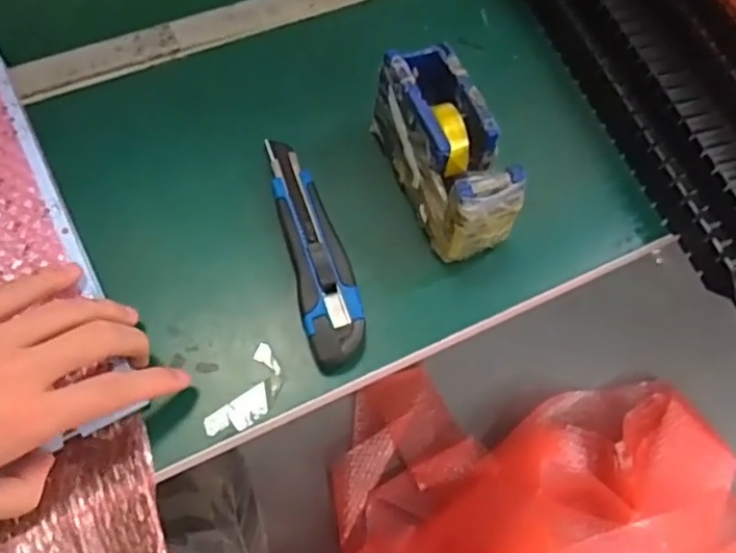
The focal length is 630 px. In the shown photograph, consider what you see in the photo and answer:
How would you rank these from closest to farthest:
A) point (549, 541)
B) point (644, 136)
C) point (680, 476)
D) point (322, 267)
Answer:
point (322, 267) < point (644, 136) < point (549, 541) < point (680, 476)

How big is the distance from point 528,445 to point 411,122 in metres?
0.801

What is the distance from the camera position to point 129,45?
19.97 inches

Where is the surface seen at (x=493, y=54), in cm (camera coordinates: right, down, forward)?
(10.5, -18.6, 53.2)

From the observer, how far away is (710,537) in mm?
1021

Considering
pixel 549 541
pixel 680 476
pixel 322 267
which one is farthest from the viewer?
pixel 680 476

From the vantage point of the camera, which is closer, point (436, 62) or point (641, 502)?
point (436, 62)

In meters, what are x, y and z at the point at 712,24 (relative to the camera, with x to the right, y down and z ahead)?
(0.288, -0.211, 0.530)

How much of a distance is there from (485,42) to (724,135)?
20.6 cm

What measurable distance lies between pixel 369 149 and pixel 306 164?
0.165 ft

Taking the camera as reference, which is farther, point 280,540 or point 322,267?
point 280,540

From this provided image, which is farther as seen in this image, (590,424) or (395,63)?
(590,424)

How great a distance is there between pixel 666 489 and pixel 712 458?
0.368ft

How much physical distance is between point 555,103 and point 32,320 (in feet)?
1.358

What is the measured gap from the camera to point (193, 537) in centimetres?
49.2

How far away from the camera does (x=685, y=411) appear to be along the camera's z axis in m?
1.105

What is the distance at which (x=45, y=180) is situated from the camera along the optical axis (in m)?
0.424

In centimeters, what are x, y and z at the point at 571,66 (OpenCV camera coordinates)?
(16.9, -17.5, 52.8)

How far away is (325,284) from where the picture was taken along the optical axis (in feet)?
1.345

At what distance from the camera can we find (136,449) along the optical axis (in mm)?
376

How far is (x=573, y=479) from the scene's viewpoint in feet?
3.346

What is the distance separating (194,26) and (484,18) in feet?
0.809

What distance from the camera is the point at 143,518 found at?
14.07 inches
